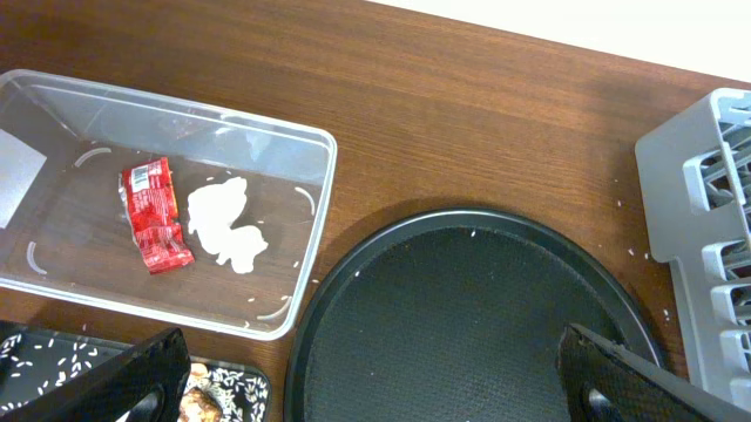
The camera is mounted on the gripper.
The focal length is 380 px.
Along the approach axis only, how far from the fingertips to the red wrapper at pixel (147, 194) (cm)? 28.8 centimeters.
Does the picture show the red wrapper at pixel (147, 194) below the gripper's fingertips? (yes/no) No.
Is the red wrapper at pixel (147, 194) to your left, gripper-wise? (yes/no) Yes.
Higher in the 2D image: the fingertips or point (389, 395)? The fingertips.
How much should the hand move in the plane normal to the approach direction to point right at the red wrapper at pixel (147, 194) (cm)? Left 23.7 centimeters; down 8.4 centimeters.
